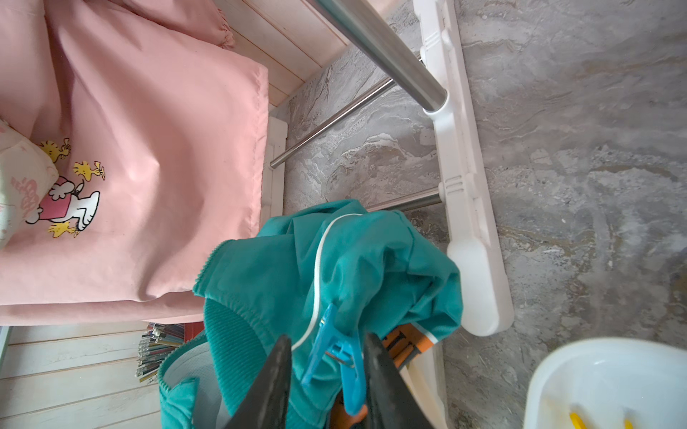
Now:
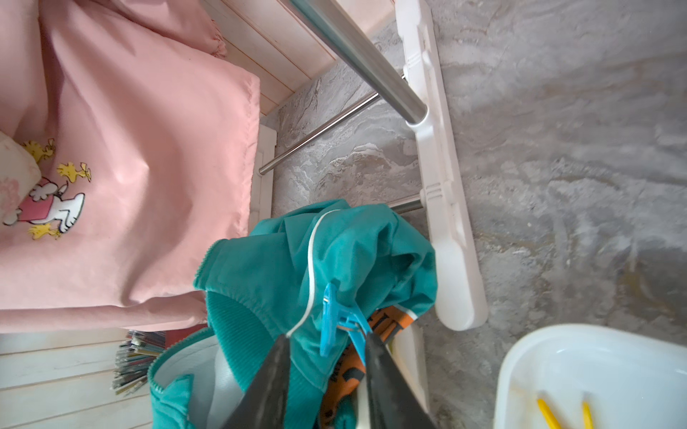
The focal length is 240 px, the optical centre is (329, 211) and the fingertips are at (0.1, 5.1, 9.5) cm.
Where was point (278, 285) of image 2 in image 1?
[281, 294]
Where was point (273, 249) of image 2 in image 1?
[279, 253]
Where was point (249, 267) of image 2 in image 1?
[252, 273]
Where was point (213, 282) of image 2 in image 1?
[212, 289]
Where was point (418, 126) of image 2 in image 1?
[436, 114]
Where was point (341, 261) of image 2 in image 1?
[346, 277]
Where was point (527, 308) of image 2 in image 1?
[560, 313]
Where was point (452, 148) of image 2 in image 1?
[475, 137]
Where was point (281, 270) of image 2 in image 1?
[286, 277]
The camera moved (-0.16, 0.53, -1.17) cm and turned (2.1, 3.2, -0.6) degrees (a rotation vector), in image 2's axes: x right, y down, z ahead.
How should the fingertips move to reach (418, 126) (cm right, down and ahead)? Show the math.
In image 1: (436, 114)
Lens distortion: small
With the camera's turn undone = (436, 114) rotated by (-2.1, -3.2, 0.6) degrees = (420, 127)
Shift in x = 420 − 418 = 2 px, too small to triangulate
Estimated depth ≈ 24.9 cm
Right of the camera ≈ 9.2 cm
Down from the camera ≈ -8.2 cm
Offset = (right, down, depth) − fingertips = (9.2, -8.2, 24.9) − (0.1, 5.1, 9.5) = (9.1, -13.3, 15.4) cm
If I closed now, would that point be between the fingertips? no
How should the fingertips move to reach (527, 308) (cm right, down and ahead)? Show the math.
In image 1: (560, 313)
Lens distortion: small
With the camera's turn undone = (560, 313) rotated by (-2.1, -3.2, 0.6) degrees = (538, 320)
Shift in y = 320 − 308 = 12 px
Pixels from centre = 320 − 211 = 109 px
Depth = (focal length × move down − pixels from centre × move ahead) / shift = (240 × 0.53 − 109 × (-1.17)) / 12 = (127.2 − (-127.53)) / 12 = 254.73 / 12 = 21.2 cm
Right of the camera ≈ 17.6 cm
Down from the camera ≈ 8.0 cm
Offset = (right, down, depth) − fingertips = (17.6, 8.0, 21.2) − (0.1, 5.1, 9.5) = (17.5, 2.9, 11.7) cm
If I closed now, would that point be between the fingertips? no
